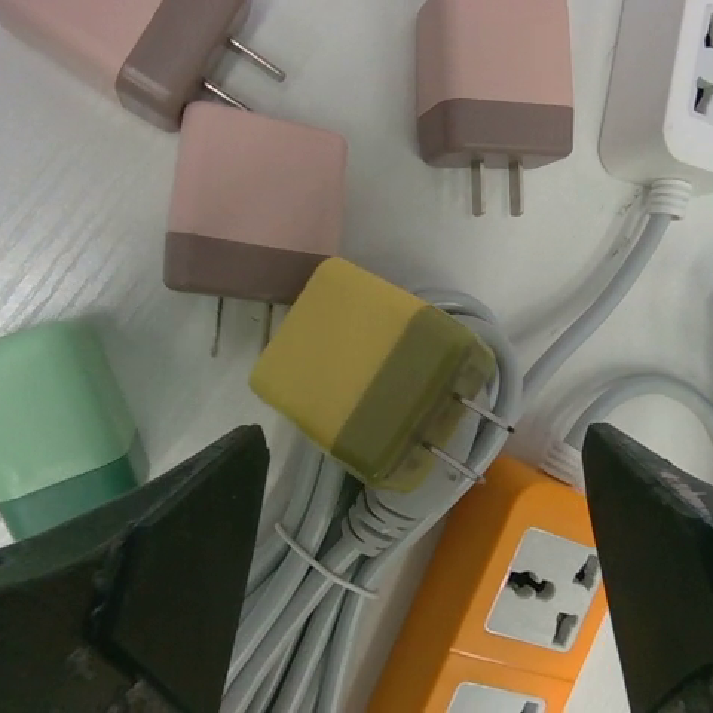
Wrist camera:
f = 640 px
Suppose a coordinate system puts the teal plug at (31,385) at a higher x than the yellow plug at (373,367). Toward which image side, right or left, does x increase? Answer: left
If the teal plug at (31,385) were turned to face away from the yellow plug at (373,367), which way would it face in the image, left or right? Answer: left
